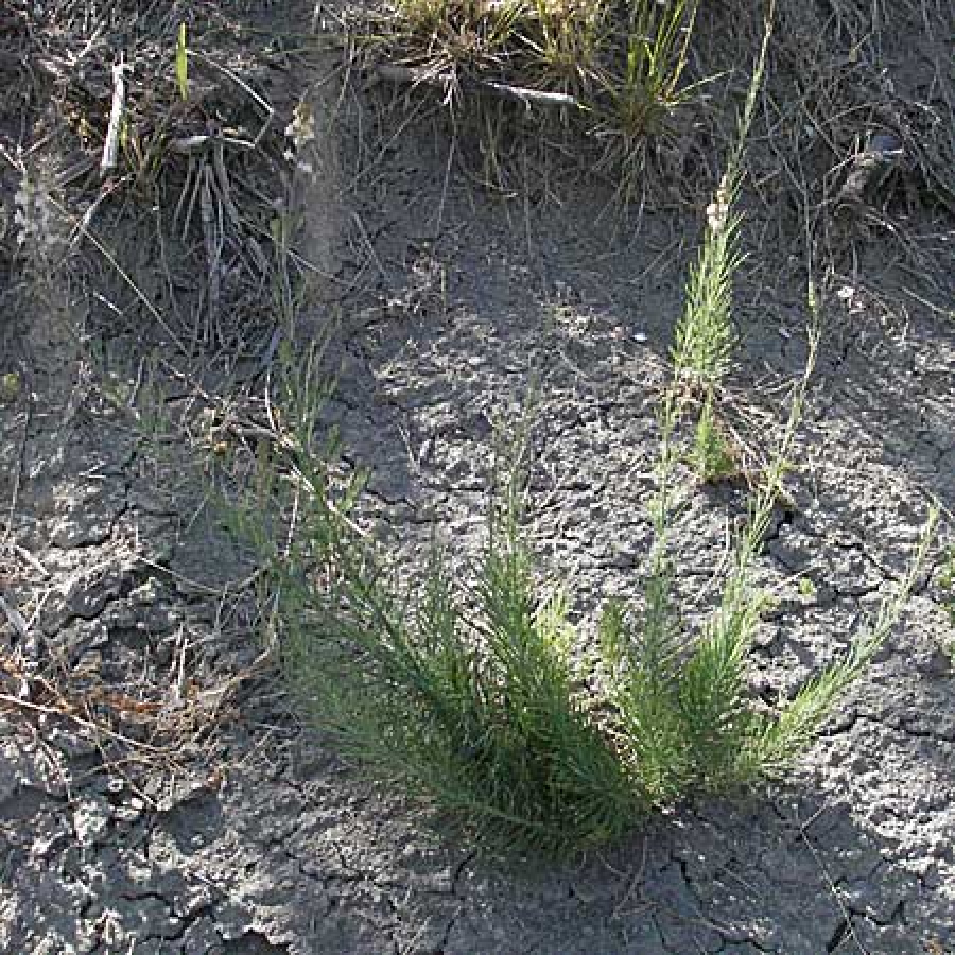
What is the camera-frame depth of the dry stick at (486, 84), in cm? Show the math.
Edges: (375, 70), (578, 101)
True span across the view ≈ 37.9 cm
Span in the image = √((578 - 375)² + (101 - 70)²) = 205 px
Focal length ≈ 1620 px
Distance from the camera = focal length × true span / span in the image = 1620 × 37.9 / 205 = 299.5 cm
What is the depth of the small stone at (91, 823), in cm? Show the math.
Edges: (91, 798), (91, 846)
True span across the view ≈ 7.0 cm
Span in the image = 846 - 798 = 48 px
Distance from the camera = focal length × true span / span in the image = 1620 × 7.0 / 48 = 236.2 cm
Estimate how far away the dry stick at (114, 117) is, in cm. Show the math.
Edges: (122, 60), (107, 174)
True span across the view ≈ 20.5 cm
Span in the image = √((122 - 107)² + (174 - 60)²) = 115 px
Distance from the camera = focal length × true span / span in the image = 1620 × 20.5 / 115 = 288.8 cm
